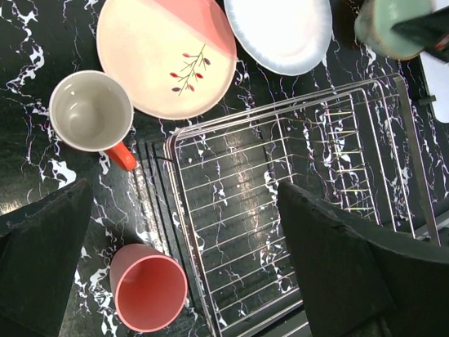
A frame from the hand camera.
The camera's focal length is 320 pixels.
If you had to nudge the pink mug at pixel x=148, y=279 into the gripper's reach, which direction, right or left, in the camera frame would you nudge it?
Right.
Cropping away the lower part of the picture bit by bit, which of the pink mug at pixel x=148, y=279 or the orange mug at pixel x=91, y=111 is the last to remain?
The orange mug.
